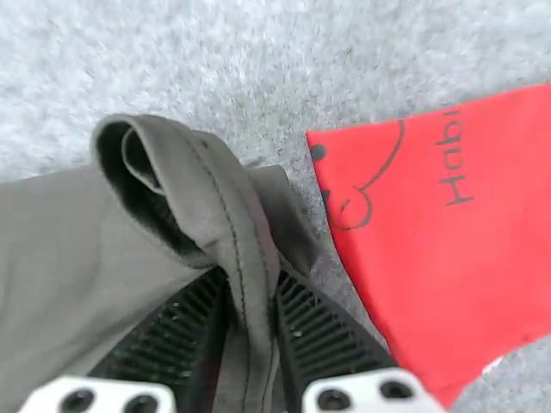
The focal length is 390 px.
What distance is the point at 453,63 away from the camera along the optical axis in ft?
0.83

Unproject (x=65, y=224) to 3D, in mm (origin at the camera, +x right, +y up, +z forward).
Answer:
(-94, -10, 184)

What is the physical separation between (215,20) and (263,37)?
0.096 ft

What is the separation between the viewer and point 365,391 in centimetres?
7.3

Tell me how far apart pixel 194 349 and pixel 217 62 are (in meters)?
0.18

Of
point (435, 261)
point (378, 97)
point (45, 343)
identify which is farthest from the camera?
point (378, 97)

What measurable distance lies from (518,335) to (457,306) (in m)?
0.04

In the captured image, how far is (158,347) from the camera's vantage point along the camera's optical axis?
0.09m

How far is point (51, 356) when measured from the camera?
0.583 ft

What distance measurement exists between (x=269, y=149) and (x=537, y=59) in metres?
0.20

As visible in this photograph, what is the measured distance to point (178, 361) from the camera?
86 mm

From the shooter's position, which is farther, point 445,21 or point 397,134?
point 445,21

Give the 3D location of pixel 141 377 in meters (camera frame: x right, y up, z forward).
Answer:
(-0.026, -0.036, 0.081)

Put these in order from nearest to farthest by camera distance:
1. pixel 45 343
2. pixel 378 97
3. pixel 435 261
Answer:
pixel 45 343 < pixel 435 261 < pixel 378 97

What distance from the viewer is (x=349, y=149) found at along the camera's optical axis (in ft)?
0.70

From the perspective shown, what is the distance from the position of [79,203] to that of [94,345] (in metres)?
0.07

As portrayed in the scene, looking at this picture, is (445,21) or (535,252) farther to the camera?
(445,21)

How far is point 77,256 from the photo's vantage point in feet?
0.60

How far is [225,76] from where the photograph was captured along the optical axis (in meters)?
0.23

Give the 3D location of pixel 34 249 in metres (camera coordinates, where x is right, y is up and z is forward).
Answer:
(-0.107, -0.022, 0.181)

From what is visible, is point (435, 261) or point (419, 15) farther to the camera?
point (419, 15)

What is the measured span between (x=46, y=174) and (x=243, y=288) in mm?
127

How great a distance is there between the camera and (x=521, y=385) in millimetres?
240
